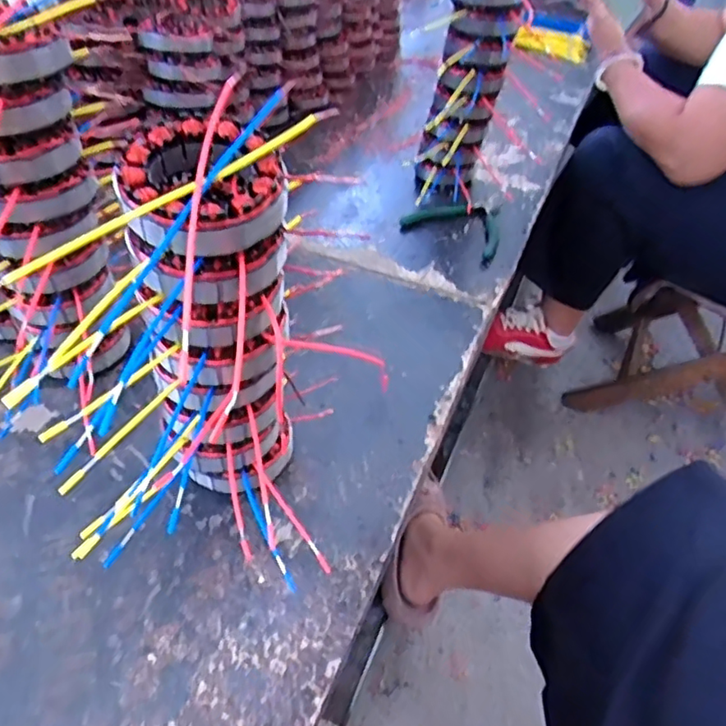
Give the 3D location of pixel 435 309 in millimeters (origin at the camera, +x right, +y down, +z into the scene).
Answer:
(79, -58, 647)

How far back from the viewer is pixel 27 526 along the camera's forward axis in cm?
43.9

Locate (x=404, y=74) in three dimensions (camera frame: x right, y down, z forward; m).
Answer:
(0.084, -0.586, 1.210)

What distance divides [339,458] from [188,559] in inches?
5.56

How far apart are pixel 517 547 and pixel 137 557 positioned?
418 millimetres

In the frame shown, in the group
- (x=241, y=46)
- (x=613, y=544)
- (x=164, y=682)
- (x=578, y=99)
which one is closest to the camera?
(x=164, y=682)

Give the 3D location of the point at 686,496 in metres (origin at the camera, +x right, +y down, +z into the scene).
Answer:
(0.288, 0.119, 0.532)

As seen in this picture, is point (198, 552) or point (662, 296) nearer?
point (198, 552)

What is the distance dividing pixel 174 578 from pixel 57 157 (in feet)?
1.018

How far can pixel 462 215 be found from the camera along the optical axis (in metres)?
0.774

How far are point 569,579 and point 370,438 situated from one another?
0.860 ft

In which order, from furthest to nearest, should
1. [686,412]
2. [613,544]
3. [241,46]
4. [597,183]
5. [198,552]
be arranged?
[686,412]
[597,183]
[241,46]
[613,544]
[198,552]

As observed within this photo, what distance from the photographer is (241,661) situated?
1.249 ft

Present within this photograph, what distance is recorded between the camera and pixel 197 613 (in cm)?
40.1

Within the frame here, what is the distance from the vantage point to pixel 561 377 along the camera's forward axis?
1342 millimetres

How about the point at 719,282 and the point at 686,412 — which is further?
the point at 686,412

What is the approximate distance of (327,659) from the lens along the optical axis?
1.259 ft

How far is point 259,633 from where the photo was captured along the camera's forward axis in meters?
0.394

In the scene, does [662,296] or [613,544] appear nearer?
[613,544]

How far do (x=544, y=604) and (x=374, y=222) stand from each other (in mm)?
489

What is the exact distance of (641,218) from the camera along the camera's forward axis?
0.951m

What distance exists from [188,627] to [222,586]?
0.034 metres

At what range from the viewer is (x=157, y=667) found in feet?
1.233
